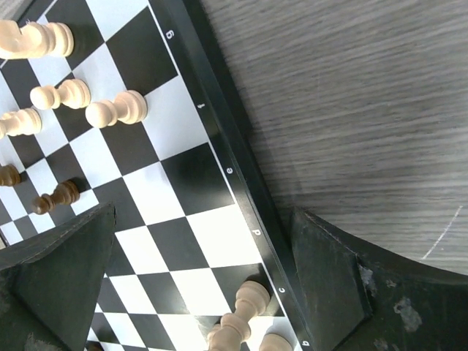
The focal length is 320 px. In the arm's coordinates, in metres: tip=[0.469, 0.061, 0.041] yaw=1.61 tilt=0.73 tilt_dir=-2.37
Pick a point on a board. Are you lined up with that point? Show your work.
Board: pixel (167, 166)
Where the gripper would land if lowered straight down: (205, 208)
Gap right in the picture ~ -0.022 m
Gap up in the picture ~ 0.017 m
Picture right, in the arm's axes = (cos(yaw), sin(yaw)) = (cos(1.61), sin(1.61)) = (-0.039, 0.999)
Picture up, in the arm's axes = (-sin(yaw), cos(yaw)) = (-0.999, -0.039)
Move = gap right * picture right + gap up * picture up = -0.022 * (-0.039, 0.999) + 0.017 * (-0.999, -0.039) = (-0.016, -0.023) m
New position = tip + move = (0.469, 0.061) + (-0.016, -0.023) = (0.453, 0.038) m
Distance to move = sqrt((-0.016)**2 + (-0.023)**2) = 0.028 m
Lined up (within 0.02 m)? 0.028 >= 0.02, so no
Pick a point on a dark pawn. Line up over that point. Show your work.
Dark pawn: pixel (5, 178)
Where the gripper would land if lowered straight down: (205, 208)
Gap right in the picture ~ -0.173 m
Gap up in the picture ~ -0.018 m (measured in the arm's xy plane; from this camera angle, the point appears above the landing spot)
Picture right, in the arm's axes = (cos(yaw), sin(yaw)) = (cos(1.61), sin(1.61)) = (-0.039, 0.999)
Picture up, in the arm's axes = (-sin(yaw), cos(yaw)) = (-0.999, -0.039)
Move = gap right * picture right + gap up * picture up = -0.173 * (-0.039, 0.999) + (-0.018) * (-0.999, -0.039) = (0.025, -0.172) m
New position = tip + move = (0.469, 0.061) + (0.025, -0.172) = (0.494, -0.111) m
Distance to move = sqrt(0.025**2 + (-0.172)**2) = 0.174 m
Lined up before moving (within 0.02 m)? 0.174 >= 0.02, so no
